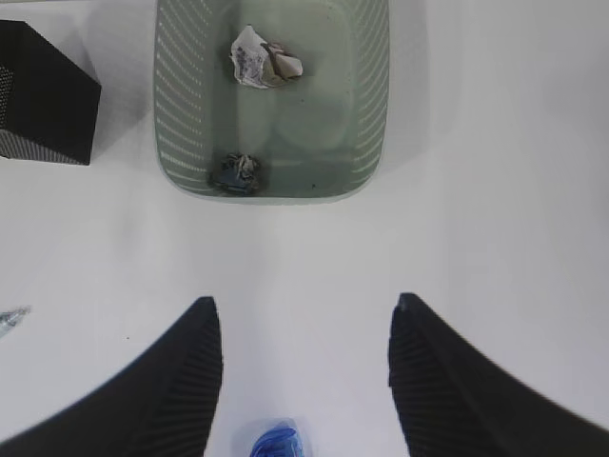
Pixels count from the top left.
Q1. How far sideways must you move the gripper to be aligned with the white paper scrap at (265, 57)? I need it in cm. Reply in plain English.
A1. Seen from the wrist camera, the white paper scrap at (265, 57) is offset from the fingertips by 2.4 cm left.

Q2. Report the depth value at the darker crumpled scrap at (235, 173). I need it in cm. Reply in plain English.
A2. The darker crumpled scrap at (235, 173) is at a depth of 37.4 cm.

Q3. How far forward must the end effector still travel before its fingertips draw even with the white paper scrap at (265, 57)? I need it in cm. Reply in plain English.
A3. Only counting the approach direction, the white paper scrap at (265, 57) is forward of the fingertip plane by 29.3 cm.

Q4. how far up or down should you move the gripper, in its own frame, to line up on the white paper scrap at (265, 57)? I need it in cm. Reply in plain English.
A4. Looking through the wrist camera, the vertical separation between the gripper's forward line and the white paper scrap at (265, 57) is 2.9 cm up.

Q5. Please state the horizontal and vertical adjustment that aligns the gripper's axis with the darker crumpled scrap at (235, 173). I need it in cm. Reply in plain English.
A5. In the gripper frame, pointing the fingers straight at the darker crumpled scrap at (235, 173) calls for a shift of 4.9 cm left and 5.5 cm down.

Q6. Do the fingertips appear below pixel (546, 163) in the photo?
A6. Yes.

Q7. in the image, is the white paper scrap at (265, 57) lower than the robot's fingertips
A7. No.

